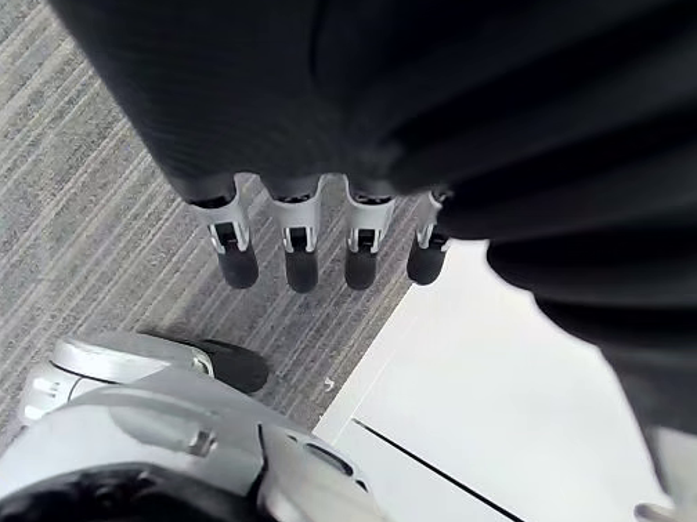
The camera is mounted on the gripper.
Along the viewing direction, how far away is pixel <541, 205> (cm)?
Maybe 7.4 centimeters.
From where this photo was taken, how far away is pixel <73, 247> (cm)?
It's about 55.5 centimeters away.
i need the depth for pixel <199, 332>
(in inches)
Roughly 23.3 inches.
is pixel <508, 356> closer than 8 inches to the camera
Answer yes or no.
no
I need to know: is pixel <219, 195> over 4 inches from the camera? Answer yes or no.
yes
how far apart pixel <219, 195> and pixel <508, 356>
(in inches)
They're about 13.7 inches apart.
